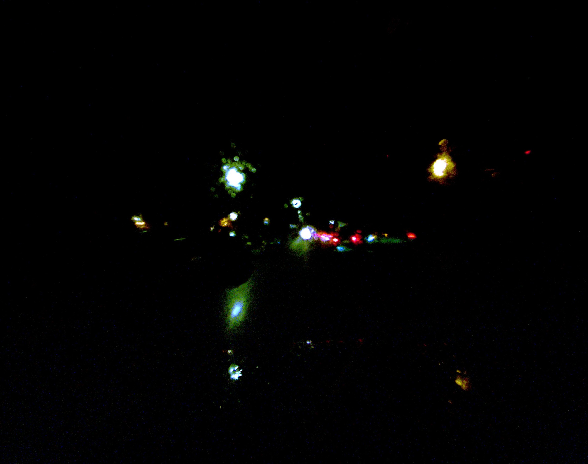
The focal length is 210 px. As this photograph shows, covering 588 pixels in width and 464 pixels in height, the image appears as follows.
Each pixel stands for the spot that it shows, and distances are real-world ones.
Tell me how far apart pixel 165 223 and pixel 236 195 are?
73.7 ft

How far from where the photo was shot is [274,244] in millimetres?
24337

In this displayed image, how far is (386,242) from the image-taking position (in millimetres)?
22227

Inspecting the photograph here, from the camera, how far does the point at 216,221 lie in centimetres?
5742

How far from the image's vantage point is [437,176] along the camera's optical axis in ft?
93.8

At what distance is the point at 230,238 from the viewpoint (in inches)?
367

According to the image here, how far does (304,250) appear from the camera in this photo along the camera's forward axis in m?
18.6

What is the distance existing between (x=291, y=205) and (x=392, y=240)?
35.6 meters

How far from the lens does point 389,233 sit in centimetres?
2339

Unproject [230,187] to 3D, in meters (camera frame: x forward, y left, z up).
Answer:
(58.48, 18.26, 13.19)

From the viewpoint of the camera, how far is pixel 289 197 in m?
56.6

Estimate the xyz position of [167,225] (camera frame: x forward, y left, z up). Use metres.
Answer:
(58.89, 36.33, 2.45)

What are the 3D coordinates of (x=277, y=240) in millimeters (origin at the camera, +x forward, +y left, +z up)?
(24388, 2112, -687)

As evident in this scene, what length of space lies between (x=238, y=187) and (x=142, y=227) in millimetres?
29853

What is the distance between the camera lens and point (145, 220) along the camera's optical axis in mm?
58748

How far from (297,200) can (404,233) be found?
122 ft
